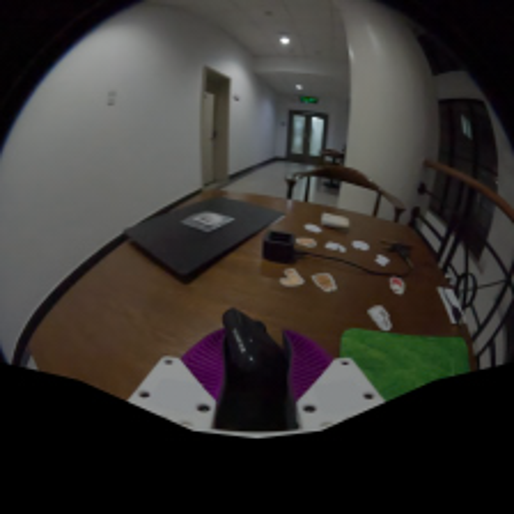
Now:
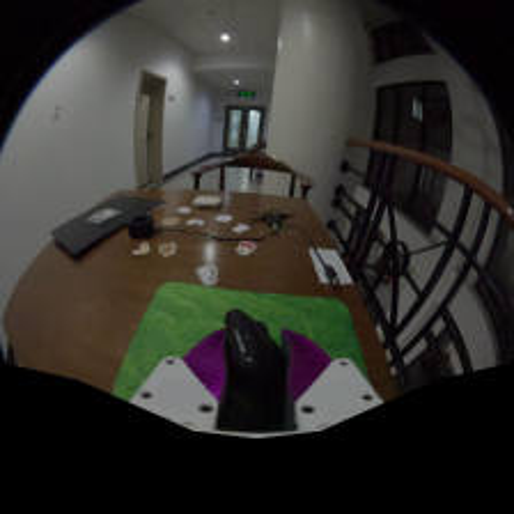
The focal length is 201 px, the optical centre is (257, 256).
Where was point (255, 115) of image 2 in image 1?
[318, 122]
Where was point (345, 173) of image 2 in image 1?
[421, 195]
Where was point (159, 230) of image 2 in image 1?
[302, 254]
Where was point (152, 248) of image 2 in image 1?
[305, 279]
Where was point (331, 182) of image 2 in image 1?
[410, 203]
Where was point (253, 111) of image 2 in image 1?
[316, 117]
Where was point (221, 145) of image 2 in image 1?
[285, 150]
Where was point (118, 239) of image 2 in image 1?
[247, 258]
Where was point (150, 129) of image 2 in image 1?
[215, 128]
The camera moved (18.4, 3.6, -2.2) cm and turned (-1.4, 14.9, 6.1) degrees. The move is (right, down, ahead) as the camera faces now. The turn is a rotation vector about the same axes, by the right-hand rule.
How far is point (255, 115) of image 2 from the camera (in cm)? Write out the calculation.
Match in image 1: (318, 122)
Lens distortion: too large to triangulate
Depth by eye ≈ 522.9 cm
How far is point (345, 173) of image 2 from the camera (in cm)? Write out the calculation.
Match in image 1: (421, 195)
Lens distortion: too large to triangulate
Depth by eye ≈ 130.0 cm
